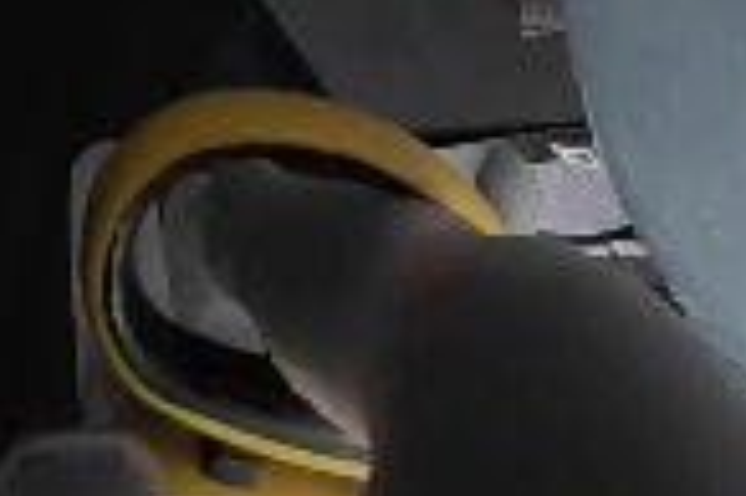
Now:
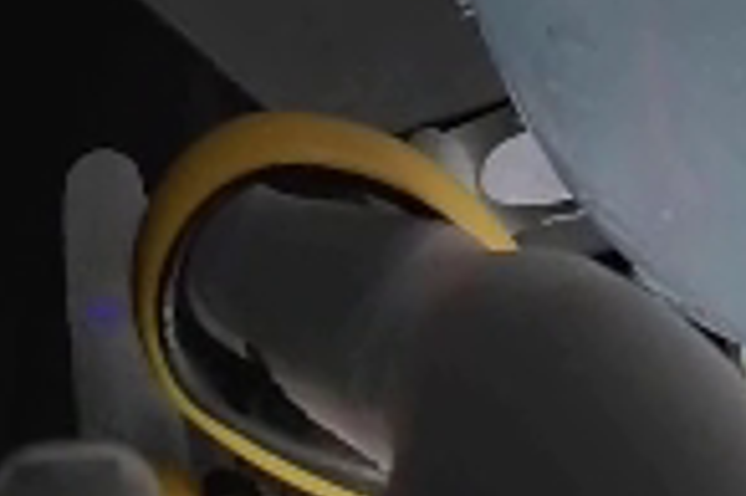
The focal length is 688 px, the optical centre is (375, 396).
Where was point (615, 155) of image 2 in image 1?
[683, 177]
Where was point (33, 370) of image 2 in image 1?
[36, 277]
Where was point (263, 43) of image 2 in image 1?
[328, 11]
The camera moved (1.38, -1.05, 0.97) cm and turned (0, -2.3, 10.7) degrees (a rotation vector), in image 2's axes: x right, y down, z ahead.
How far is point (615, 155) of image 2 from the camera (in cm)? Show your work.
In image 1: (683, 177)
Lens distortion: too large to triangulate
Estimated depth ≈ 10.1 cm
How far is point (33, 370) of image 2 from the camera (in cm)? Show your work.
In image 1: (36, 277)
Lens distortion: too large to triangulate
Estimated depth ≈ 54.8 cm
